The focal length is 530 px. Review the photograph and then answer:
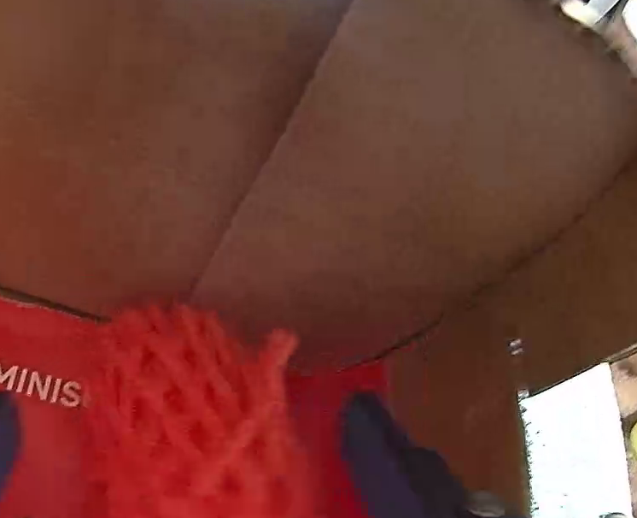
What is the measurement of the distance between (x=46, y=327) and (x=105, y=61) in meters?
0.108

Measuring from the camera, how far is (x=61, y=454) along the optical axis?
141 millimetres

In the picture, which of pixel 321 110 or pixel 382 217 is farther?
pixel 382 217

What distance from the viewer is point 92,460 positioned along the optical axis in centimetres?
14.5

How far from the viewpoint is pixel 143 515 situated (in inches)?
4.45

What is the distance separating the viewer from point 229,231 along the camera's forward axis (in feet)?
0.403

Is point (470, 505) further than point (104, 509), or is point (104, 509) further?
point (104, 509)

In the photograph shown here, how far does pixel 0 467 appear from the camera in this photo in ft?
0.282

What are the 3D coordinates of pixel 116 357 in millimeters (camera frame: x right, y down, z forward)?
(-54, 27, 133)

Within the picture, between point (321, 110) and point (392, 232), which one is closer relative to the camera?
point (321, 110)

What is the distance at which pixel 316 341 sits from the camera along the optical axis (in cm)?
17.0

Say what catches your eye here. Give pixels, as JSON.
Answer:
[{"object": "red foam net", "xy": [207, 455]}]

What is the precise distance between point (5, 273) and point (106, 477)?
71 mm

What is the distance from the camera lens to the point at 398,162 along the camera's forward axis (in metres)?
0.104

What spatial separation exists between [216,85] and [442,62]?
1.58 inches

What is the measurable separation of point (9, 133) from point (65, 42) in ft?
0.098

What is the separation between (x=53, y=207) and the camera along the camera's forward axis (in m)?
0.115

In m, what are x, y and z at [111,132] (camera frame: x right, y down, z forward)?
(-0.040, -0.026, 0.096)
